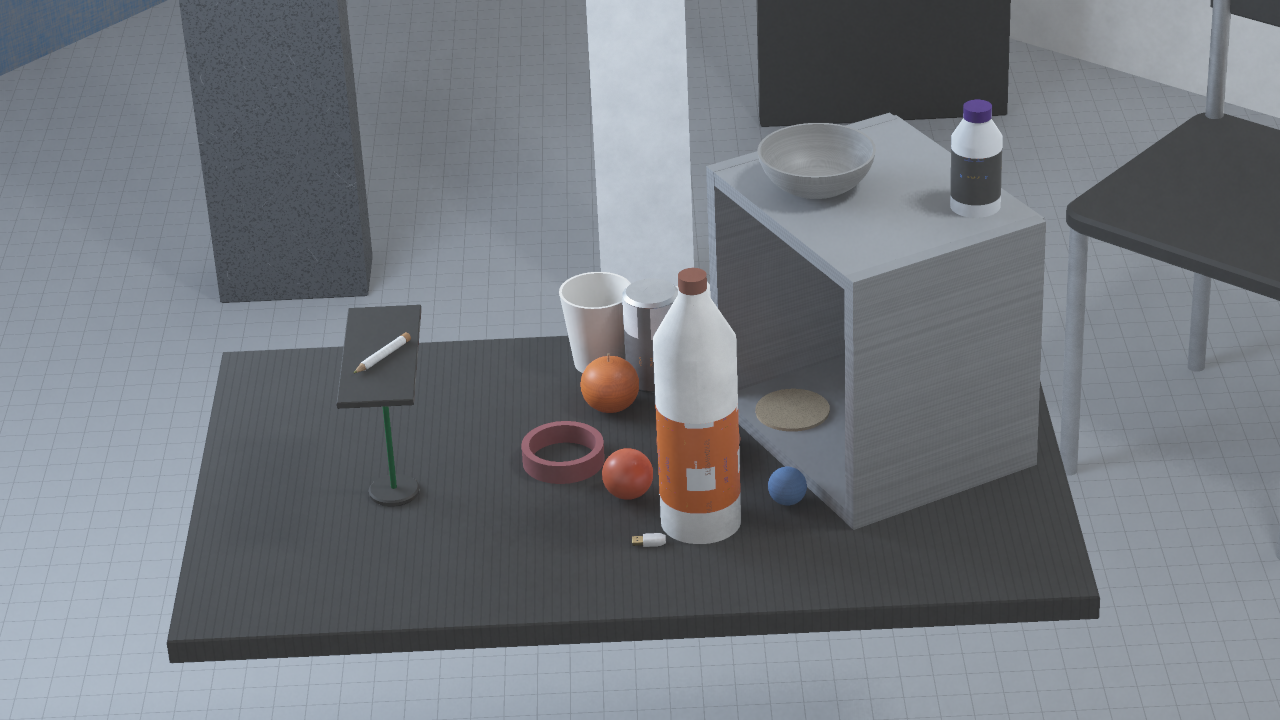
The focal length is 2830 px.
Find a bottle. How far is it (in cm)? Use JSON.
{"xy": [697, 417], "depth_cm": 298.5}
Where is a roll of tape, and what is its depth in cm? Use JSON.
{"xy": [566, 468], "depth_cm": 317.0}
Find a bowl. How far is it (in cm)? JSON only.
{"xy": [816, 159], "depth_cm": 313.2}
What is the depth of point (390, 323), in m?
3.134
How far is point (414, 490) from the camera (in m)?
3.167
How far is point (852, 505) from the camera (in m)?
3.067
